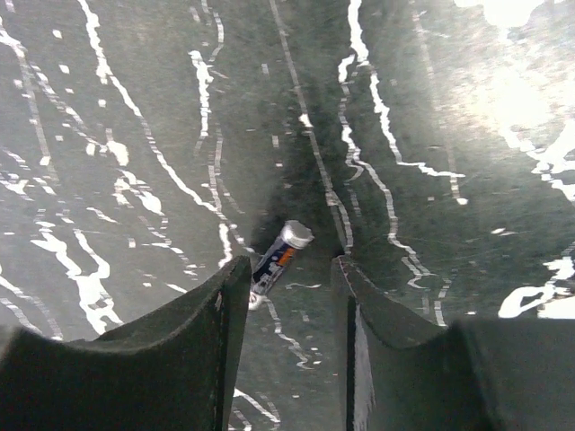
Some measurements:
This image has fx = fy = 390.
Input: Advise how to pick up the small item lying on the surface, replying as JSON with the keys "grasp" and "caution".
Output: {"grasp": "close the fingers across its narrow sides, near the middle", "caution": "grip gently, as it may roll on the smooth surface"}
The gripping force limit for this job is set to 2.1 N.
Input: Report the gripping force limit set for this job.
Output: The gripping force limit is 2.1 N.
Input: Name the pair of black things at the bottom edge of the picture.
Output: The gripper's fingers
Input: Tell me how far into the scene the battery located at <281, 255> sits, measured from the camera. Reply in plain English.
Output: From the viewpoint of this photo, the battery located at <281, 255> is 15.1 cm away.
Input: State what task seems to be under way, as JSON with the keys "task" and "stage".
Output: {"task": "picking up or placing a small cylindrical object", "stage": "the gripper is open and close to the object"}
